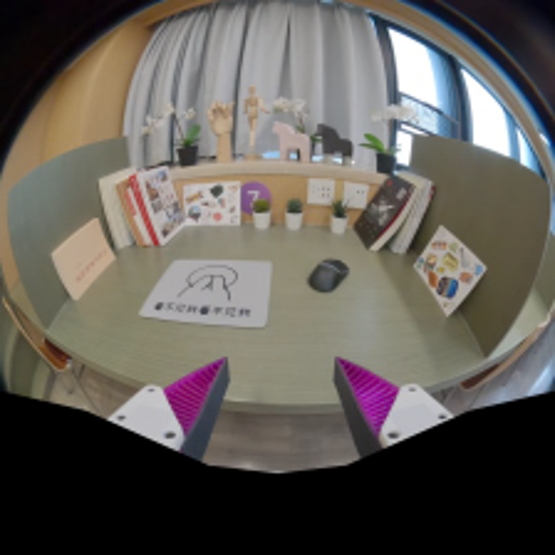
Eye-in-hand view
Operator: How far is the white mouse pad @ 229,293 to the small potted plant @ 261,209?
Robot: 349 mm
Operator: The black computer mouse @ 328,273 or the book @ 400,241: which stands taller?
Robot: The book
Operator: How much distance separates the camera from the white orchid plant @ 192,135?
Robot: 628 mm
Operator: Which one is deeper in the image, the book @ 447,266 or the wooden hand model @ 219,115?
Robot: The wooden hand model
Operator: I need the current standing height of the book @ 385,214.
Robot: 199 mm
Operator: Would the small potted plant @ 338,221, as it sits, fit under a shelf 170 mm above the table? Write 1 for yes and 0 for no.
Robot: 1
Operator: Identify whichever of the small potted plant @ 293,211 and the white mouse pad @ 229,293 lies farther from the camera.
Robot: The small potted plant
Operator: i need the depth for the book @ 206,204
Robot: 686 mm
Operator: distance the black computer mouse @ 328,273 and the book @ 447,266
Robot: 309 mm
